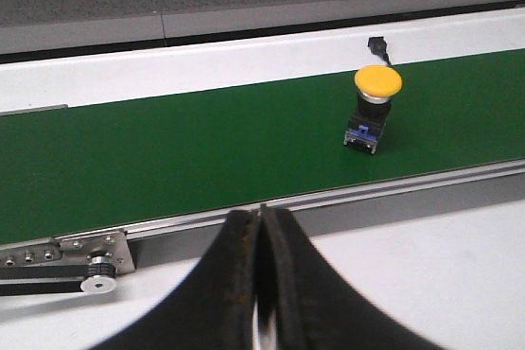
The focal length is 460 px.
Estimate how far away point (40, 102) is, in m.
0.565
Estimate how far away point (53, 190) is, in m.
0.394
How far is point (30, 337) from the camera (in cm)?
37.8
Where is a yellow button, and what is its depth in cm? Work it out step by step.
Pixel: (378, 80)
Edge pixels: (355, 81), (401, 81)
Size in the image = 401 - 355 = 46 px
Physical size ~ 3.7 cm
Distance from the camera = focal length * physical size / size in the image = 460 * 3.7 / 46 = 37.0 cm
